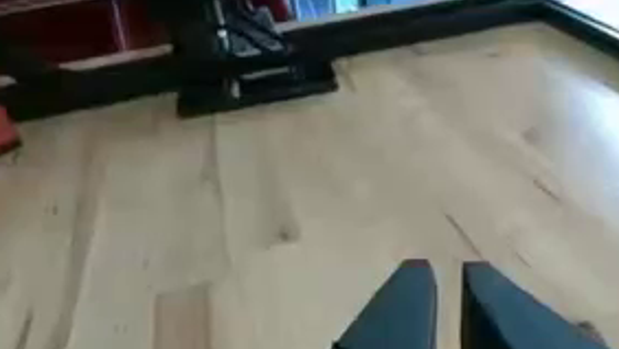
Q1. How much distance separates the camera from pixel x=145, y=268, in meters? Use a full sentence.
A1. Pixel x=145, y=268 has a depth from the camera of 0.431 m.

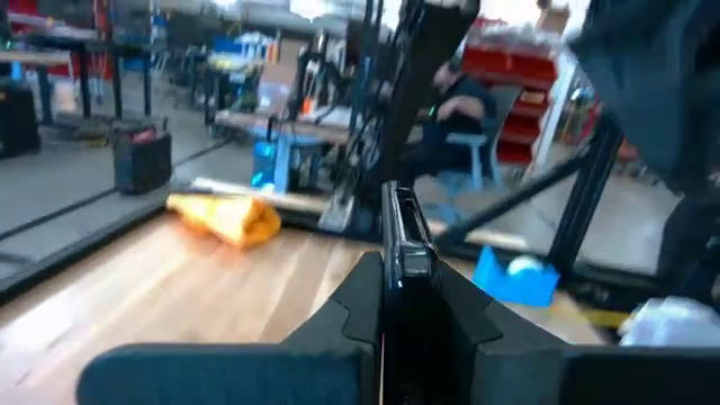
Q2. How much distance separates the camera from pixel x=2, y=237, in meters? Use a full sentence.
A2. Pixel x=2, y=237 has a depth from the camera of 1.967 m.

